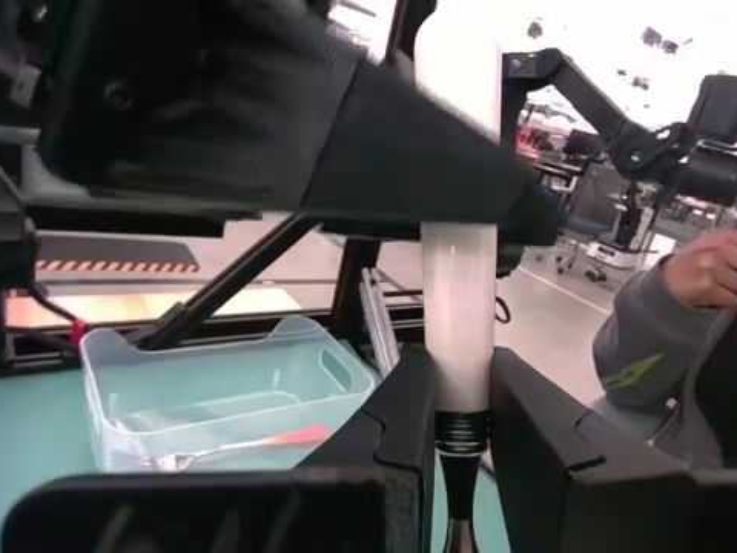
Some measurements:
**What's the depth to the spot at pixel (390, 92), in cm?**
8.0 cm

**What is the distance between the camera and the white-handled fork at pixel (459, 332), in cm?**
9.1 cm

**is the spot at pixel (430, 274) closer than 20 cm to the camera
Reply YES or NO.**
YES

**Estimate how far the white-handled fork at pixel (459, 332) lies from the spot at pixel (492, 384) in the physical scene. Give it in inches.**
0.5 in

